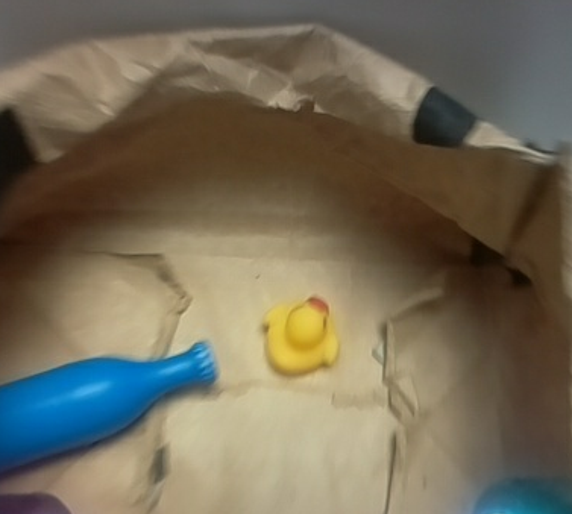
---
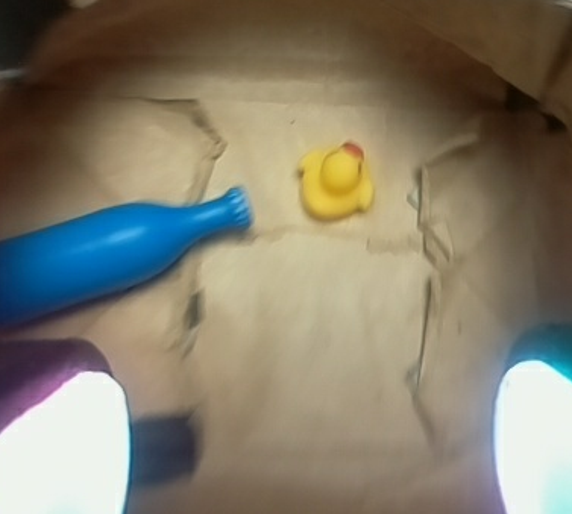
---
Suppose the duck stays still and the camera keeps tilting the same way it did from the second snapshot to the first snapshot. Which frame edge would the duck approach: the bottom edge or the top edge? the bottom edge
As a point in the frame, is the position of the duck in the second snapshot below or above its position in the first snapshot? above
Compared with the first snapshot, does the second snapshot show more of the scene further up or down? down
